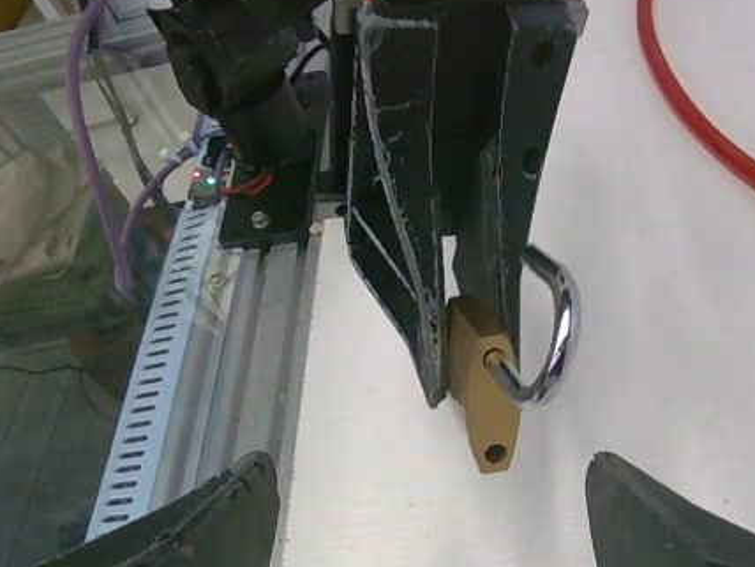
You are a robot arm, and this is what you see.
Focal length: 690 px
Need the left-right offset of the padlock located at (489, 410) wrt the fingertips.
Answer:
Right 0.016 meters.
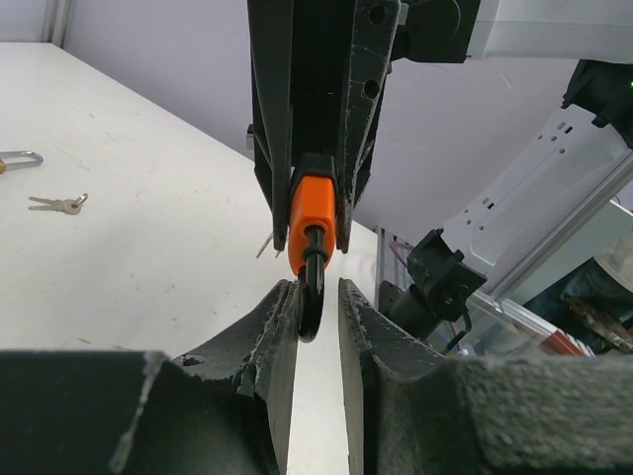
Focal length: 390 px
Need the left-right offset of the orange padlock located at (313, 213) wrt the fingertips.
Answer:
Left 0.002 meters.
